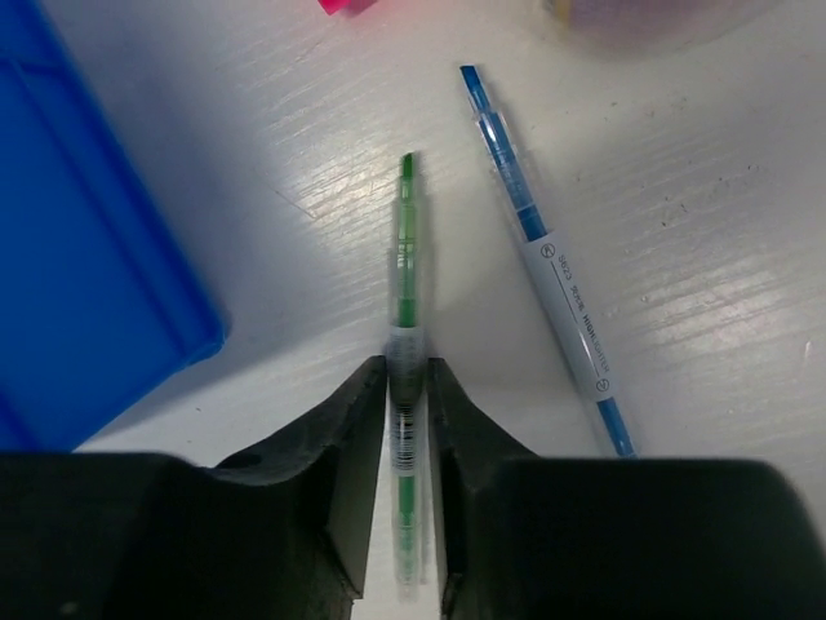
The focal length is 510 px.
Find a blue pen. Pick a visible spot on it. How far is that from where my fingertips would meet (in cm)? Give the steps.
Where the fingertips would meet: pixel (404, 371), depth ≈ 14.9 cm
Blue pen: pixel (546, 257), depth ≈ 13.3 cm
Forward = object depth - fingertip depth = 13.3 - 14.9 = -1.6 cm
Right of the fingertips ≈ 3.8 cm
Down from the fingertips ≈ -3.2 cm
Distance = √(forward² + right² + down²) = √((-1.6)² + 3.8² + (-3.2)²) = 5.2 cm
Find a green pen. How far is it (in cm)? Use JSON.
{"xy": [405, 349], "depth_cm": 14.4}
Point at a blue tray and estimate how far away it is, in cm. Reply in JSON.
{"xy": [107, 313], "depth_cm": 11.4}
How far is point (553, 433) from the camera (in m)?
0.15
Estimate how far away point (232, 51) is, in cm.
13.1
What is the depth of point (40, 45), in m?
0.13
